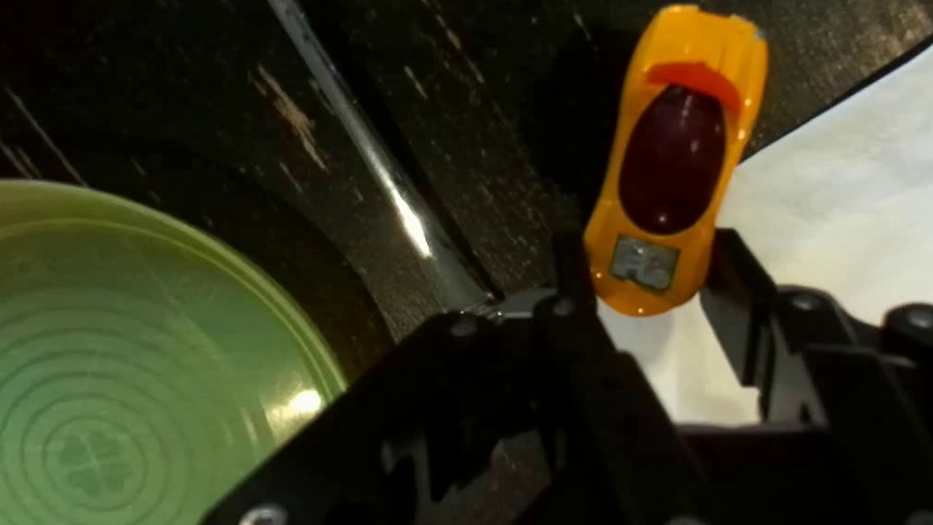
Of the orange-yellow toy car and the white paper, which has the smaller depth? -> the orange-yellow toy car
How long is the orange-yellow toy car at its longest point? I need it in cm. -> roughly 7.0 cm
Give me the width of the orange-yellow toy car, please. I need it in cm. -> roughly 2.7 cm
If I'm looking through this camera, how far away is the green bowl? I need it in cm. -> roughly 20.8 cm
